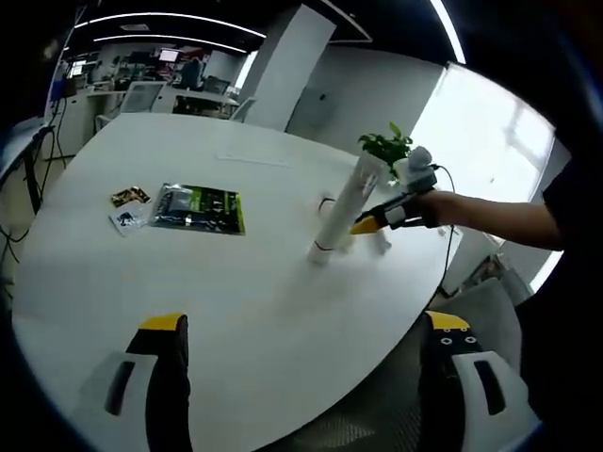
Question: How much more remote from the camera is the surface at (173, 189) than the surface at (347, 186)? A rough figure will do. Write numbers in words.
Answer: Two inches

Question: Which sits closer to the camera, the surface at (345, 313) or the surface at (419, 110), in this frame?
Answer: The surface at (345, 313)

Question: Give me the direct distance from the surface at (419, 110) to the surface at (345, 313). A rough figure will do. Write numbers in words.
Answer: One hundred fourteen inches

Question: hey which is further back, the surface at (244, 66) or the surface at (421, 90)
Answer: The surface at (244, 66)

